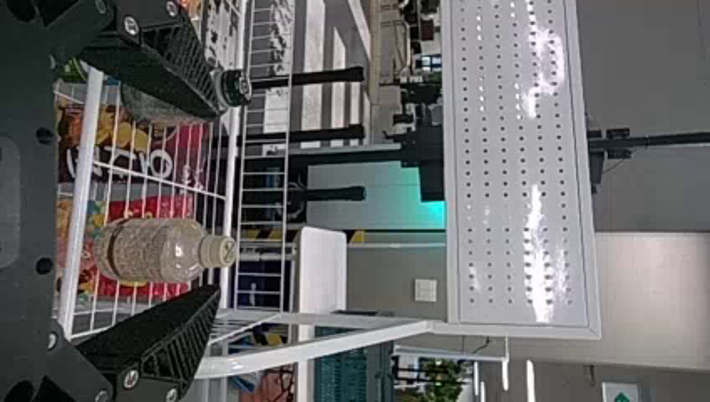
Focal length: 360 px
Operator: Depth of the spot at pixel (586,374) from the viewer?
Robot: 3.37 metres.
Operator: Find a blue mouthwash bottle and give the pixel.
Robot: Not in the image.
